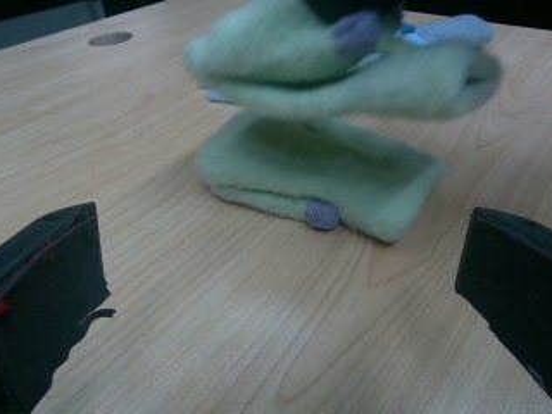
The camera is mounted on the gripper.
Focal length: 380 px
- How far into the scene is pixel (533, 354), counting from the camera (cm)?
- Roughly 7.7 cm.
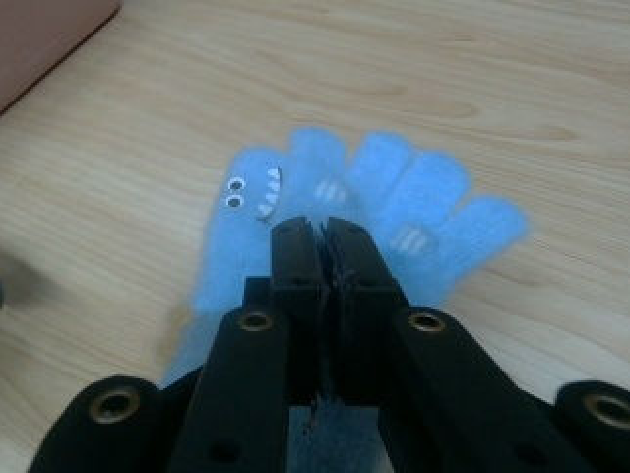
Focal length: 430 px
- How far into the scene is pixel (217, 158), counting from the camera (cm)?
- Roughly 23.0 cm.
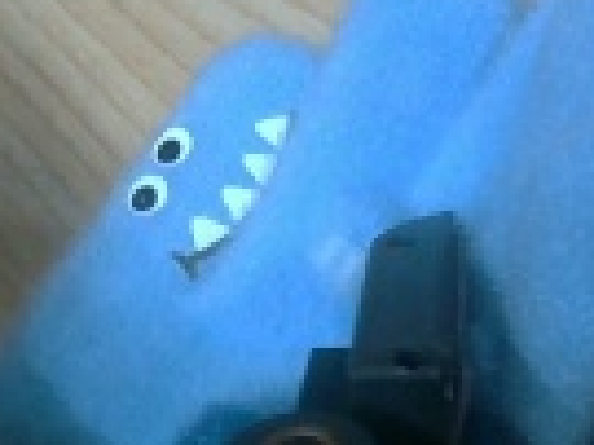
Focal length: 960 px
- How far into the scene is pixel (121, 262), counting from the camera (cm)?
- Roughly 10.8 cm.
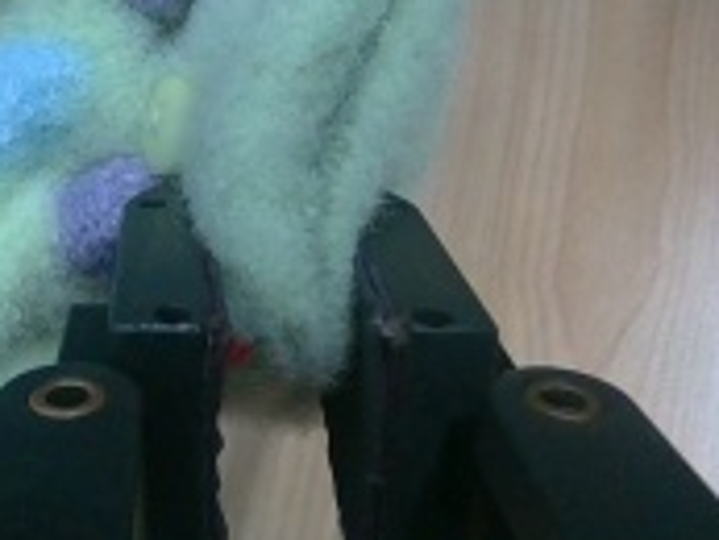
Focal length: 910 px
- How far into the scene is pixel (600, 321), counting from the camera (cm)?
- Roughly 22.9 cm.
